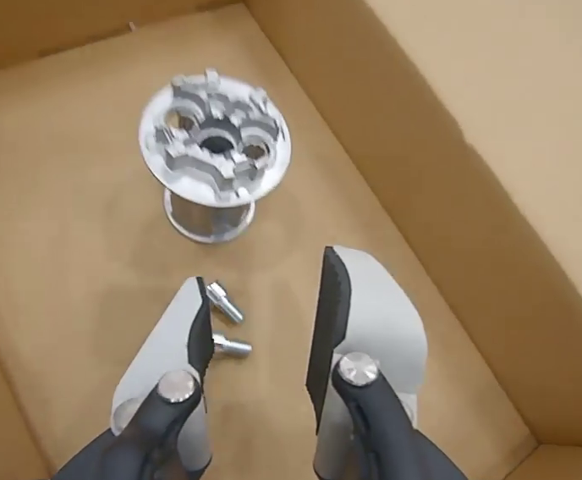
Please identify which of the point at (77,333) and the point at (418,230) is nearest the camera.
the point at (77,333)
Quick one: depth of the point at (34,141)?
19.5 centimetres
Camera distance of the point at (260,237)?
20.3 centimetres
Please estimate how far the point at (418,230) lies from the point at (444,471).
14.5 centimetres
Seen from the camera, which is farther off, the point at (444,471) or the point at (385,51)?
the point at (385,51)
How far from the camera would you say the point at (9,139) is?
19.3 centimetres
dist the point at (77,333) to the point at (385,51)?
18.3 centimetres
